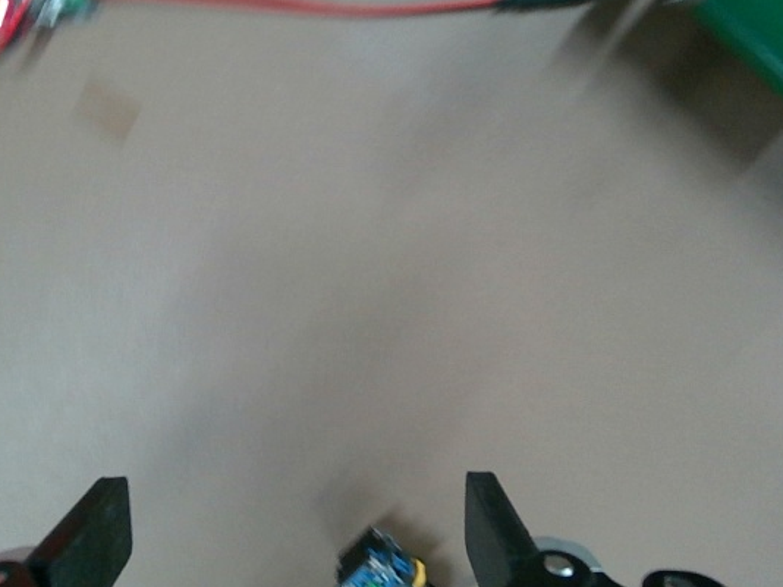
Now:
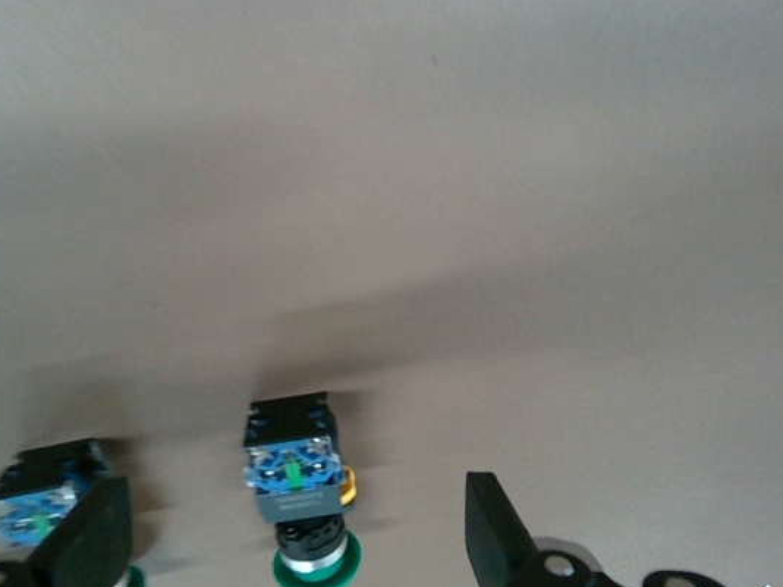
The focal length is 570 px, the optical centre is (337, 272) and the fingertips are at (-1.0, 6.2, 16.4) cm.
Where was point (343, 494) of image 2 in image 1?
[413, 583]
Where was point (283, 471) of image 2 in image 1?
out of view
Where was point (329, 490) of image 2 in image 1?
out of view
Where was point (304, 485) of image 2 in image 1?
out of view
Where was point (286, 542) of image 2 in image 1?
out of view
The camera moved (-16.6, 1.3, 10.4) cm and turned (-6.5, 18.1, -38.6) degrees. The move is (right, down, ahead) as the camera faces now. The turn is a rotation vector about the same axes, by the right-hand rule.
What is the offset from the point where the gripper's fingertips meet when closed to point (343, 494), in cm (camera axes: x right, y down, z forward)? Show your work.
Match in image 1: (413, 583)
Lens distortion: small
Without the rotation = (413, 583) rotated by (6.5, -18.1, 38.6) degrees = (52, 444)
Parallax in x = 52 - 343 = -291 px
Pixels from centre = 52 - 337 = -285 px
Depth = (focal length * move right - pixels from centre * move ahead) / parallax = (570 * (-16.6) - (-285) * 10.4) / (-291) = (-9462 - (-2964)) / (-291) = -6498 / (-291) = 22.3 cm
Right of the camera = (x - centre x) * depth / focal length = (343 - 337) * 22.3 / 570 = 0.2 cm
Down from the camera = (y - centre y) * depth / focal length = (494 - 272) * 22.3 / 570 = 8.7 cm
From the fingertips = (right, down, depth) - fingertips = (0.2, 8.7, 22.3) - (-1.0, 6.2, 16.4) = (1.2, 2.5, 5.9) cm
Between the fingers? no
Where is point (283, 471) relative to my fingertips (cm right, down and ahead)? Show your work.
Match in image 1: out of view, so can't triangulate
Depth ≈ 21.5 cm
Right of the camera = (x - centre x) * depth / focal length = (283 - 337) * 21.5 / 570 = -2.0 cm
Down from the camera = (y - centre y) * depth / focal length = (471 - 272) * 21.5 / 570 = 7.5 cm
From the fingertips = (right, down, depth) - fingertips = (-2.0, 7.5, 21.5) - (-1.0, 6.2, 16.4) = (-1.0, 1.3, 5.1) cm
Between the fingers? no
